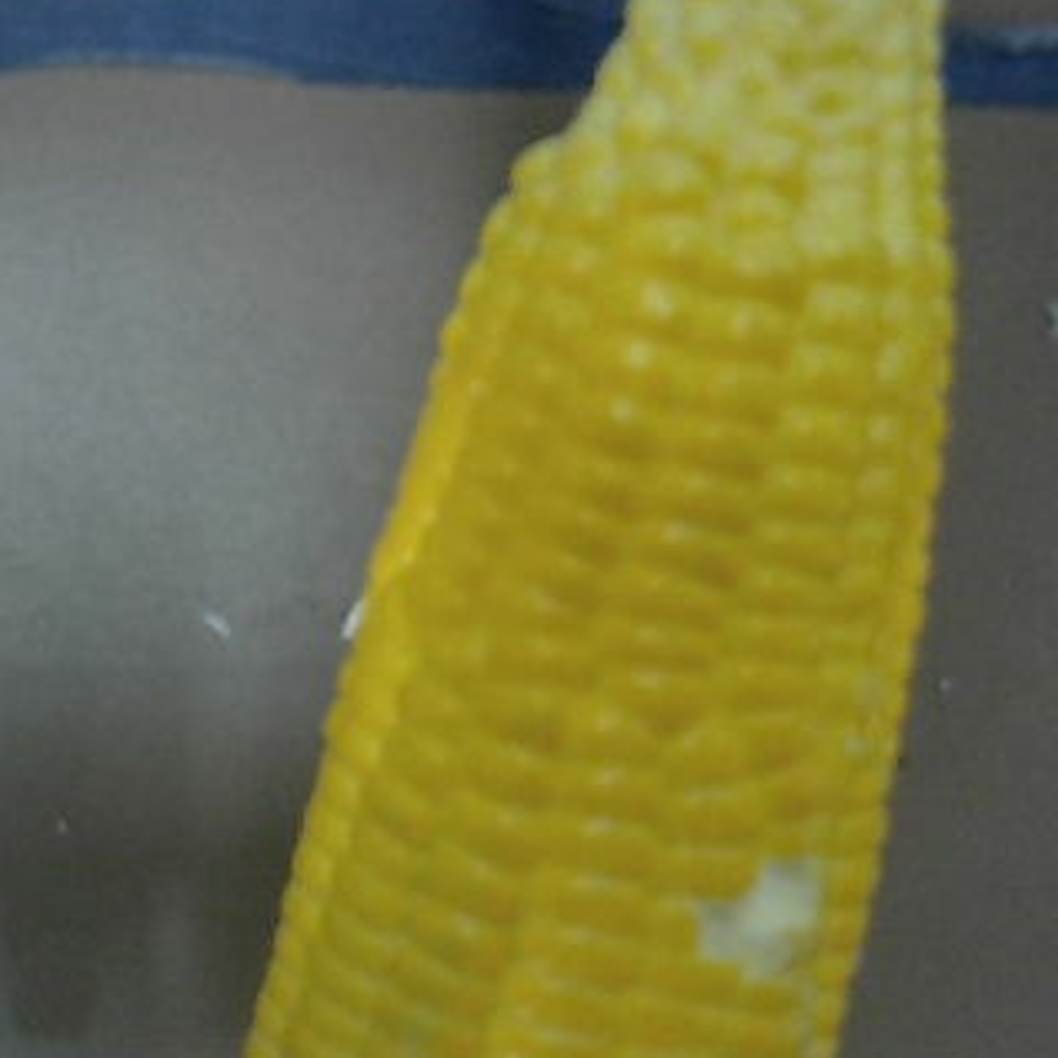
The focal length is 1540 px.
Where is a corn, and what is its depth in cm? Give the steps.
Location: (572, 916)
Opposite edges: (374, 557), (906, 682)
Size in pixels = sqrt((906 - 374)^2 + (682 - 557)^2) = 546 px
Actual size ≈ 4.5 cm
Depth = focal length * actual size / size in pixels = 1540 * 4.5 / 546 = 12.7 cm
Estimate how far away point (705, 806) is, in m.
0.121
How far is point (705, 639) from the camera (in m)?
0.119
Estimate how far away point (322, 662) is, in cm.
15.5
